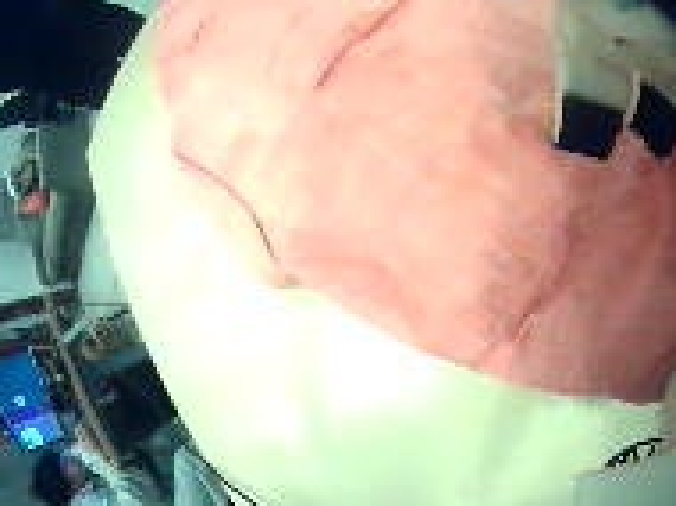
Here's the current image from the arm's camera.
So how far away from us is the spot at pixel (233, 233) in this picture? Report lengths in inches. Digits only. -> 6.8
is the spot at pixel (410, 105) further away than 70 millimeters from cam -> yes
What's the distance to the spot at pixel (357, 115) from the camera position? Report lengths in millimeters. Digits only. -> 121
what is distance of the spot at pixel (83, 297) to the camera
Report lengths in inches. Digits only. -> 106.9
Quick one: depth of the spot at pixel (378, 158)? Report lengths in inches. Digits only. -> 4.7
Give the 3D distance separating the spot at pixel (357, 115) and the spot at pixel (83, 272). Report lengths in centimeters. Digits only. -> 414.9
